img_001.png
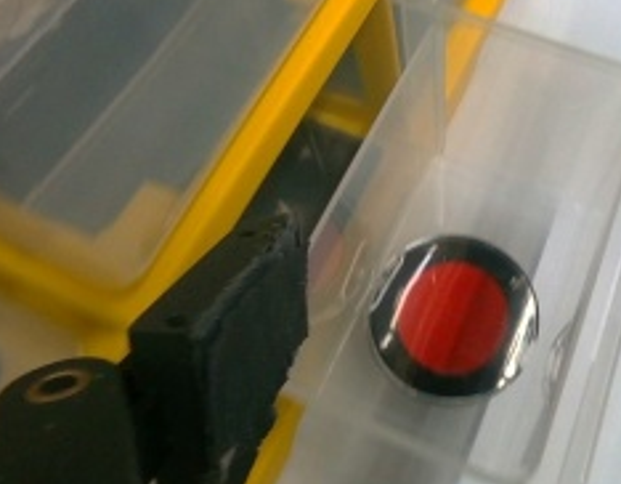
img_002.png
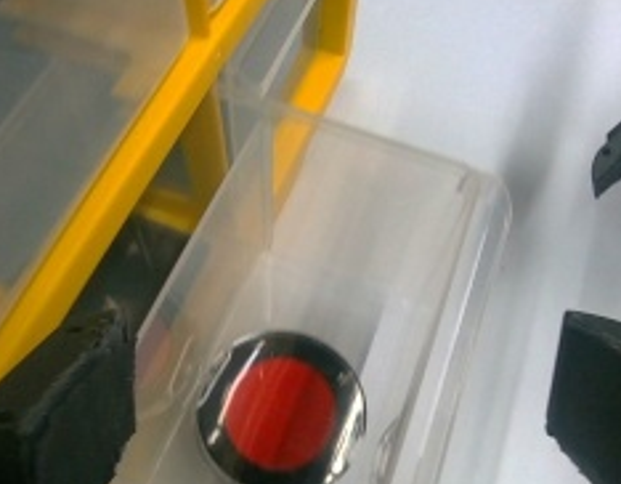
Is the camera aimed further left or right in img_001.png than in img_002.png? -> left
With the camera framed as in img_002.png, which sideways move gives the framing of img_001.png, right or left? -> left
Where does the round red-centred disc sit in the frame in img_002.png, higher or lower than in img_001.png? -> lower
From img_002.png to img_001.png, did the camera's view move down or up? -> down
